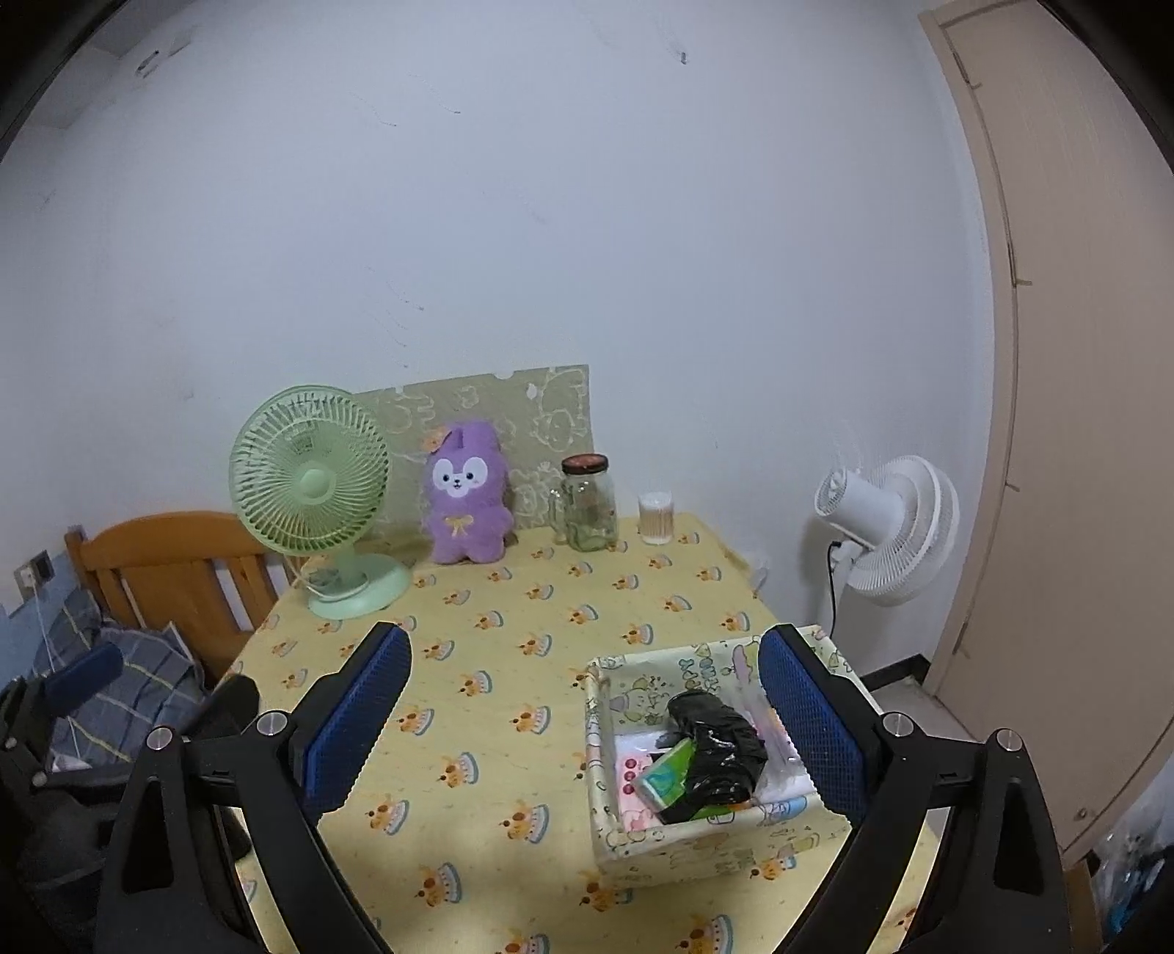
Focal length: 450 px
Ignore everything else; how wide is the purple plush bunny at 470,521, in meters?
0.122 m or so.
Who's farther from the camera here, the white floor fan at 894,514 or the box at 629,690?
That would be the white floor fan.
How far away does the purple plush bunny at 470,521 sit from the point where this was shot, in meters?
0.672 m, roughly.
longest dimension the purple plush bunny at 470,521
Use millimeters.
Probably 219 mm.
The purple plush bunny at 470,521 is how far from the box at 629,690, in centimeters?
Around 41.9 cm.
